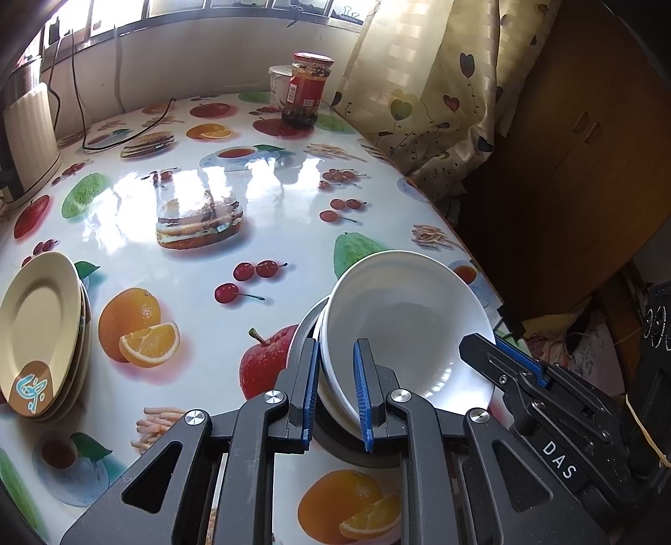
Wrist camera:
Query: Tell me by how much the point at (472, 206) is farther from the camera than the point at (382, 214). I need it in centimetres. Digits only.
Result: 58.9
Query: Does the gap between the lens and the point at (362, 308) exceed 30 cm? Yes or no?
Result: No
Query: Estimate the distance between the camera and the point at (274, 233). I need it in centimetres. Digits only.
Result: 24.6
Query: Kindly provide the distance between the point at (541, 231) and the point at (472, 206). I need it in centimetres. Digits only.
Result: 30.5
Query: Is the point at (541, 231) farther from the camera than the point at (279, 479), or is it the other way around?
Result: point at (541, 231)
